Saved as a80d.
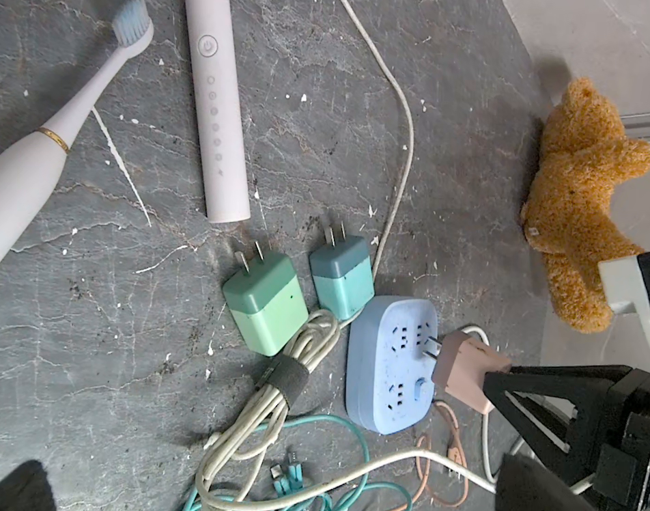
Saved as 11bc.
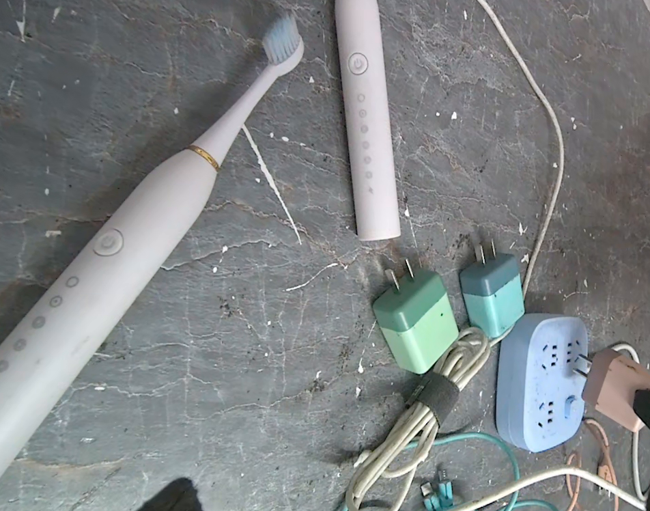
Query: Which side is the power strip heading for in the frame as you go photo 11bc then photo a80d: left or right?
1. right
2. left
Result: 2
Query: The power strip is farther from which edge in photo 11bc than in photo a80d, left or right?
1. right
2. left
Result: 2
